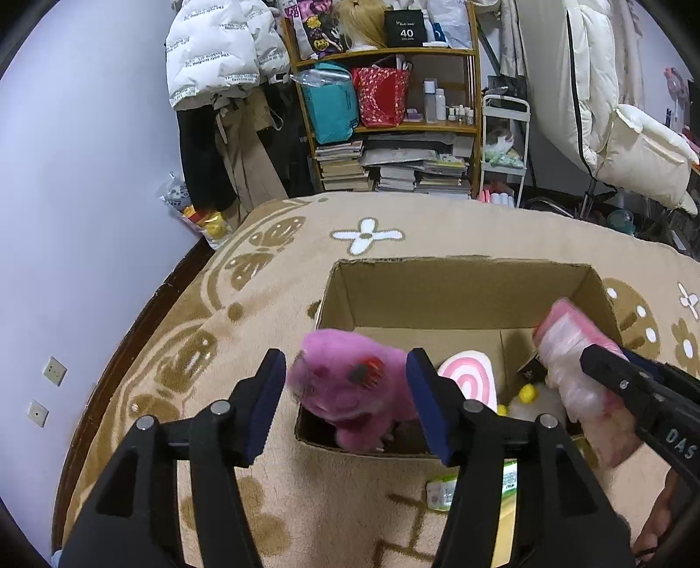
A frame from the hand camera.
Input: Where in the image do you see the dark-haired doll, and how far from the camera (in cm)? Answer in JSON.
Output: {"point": null, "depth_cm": null}
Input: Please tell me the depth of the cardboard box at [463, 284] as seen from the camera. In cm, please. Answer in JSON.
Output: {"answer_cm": 21.7}
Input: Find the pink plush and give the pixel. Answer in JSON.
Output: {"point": [350, 384]}
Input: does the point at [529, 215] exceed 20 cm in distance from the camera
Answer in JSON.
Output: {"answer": true}
